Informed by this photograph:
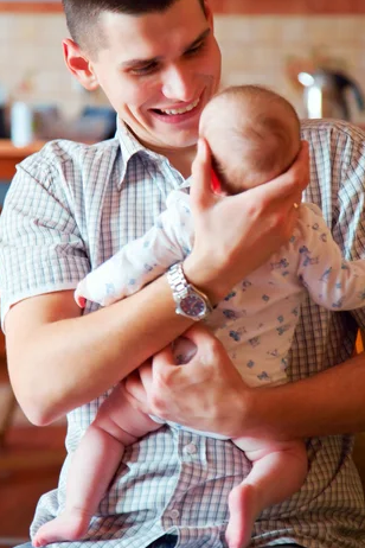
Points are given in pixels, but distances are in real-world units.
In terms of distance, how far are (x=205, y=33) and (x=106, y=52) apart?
0.49ft

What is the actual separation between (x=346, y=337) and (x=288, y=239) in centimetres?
29

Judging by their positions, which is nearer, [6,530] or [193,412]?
[193,412]

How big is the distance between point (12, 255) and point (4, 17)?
152 inches

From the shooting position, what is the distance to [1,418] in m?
4.12

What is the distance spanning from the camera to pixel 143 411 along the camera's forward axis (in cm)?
133

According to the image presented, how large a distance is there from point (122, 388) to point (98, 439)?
7cm

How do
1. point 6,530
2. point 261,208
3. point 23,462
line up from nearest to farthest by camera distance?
point 261,208
point 6,530
point 23,462

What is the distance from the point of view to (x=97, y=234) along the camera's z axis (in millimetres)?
1461

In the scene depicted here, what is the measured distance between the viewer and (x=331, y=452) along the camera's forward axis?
1422 mm

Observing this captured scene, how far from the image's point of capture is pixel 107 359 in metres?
1.30

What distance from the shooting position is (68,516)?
1333 millimetres

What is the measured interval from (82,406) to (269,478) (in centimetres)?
31

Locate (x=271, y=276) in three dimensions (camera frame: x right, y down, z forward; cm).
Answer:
(12, 0, 132)

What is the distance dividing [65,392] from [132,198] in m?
0.32

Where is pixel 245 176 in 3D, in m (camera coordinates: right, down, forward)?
(0.08, -0.12, 1.27)

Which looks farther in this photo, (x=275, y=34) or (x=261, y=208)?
(x=275, y=34)

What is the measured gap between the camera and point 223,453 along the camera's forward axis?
133 cm

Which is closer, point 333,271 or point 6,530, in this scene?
point 333,271

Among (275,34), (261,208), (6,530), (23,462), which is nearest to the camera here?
(261,208)

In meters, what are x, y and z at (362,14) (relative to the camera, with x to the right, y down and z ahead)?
(0.86, -1.24, 4.86)

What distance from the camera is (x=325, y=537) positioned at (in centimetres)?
134

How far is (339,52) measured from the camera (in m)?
4.89
